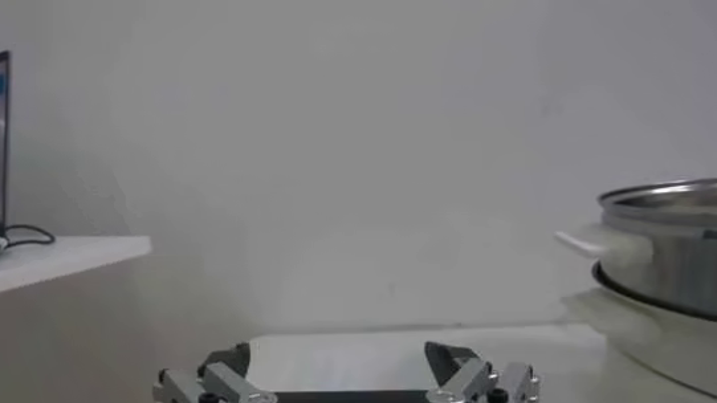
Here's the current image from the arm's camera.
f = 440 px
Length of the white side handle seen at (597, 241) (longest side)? ~2.9 inches
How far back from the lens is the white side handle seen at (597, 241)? ~13.7 inches
